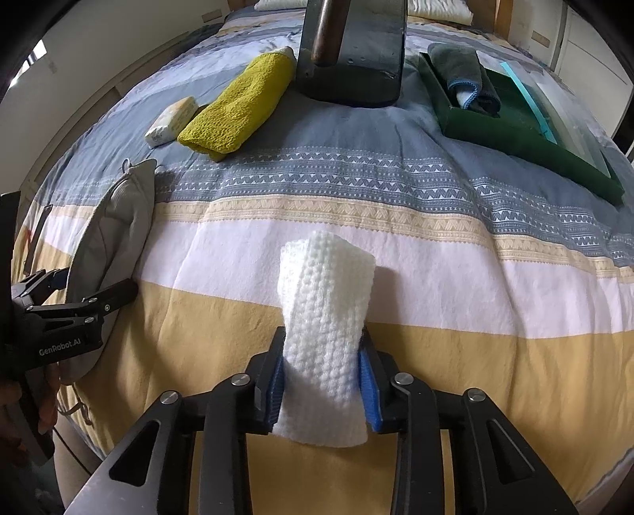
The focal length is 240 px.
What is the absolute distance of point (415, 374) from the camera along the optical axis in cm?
11.3

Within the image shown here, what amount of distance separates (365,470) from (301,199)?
6.53 inches

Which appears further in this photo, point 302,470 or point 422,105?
point 422,105

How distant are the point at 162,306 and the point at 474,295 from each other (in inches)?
7.73

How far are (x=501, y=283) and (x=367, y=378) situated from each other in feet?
0.36

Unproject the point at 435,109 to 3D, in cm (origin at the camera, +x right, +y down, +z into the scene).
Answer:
(11.8, -16.9, 20.1)

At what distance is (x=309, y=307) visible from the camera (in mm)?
105

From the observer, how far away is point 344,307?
107 mm

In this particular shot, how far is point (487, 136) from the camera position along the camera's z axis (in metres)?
0.17

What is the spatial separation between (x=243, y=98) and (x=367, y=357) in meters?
0.23

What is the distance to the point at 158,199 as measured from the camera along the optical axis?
0.600ft

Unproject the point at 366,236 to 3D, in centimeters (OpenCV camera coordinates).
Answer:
(2.6, -2.0, 14.5)

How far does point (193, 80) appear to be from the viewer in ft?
1.10

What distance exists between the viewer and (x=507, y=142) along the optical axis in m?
0.16

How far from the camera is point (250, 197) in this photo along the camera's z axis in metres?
0.17

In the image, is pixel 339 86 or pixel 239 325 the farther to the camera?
pixel 339 86

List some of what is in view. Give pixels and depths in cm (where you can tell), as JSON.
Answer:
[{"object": "dark stand", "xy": [353, 52]}, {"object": "striped bed", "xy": [456, 253], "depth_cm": 13.6}]
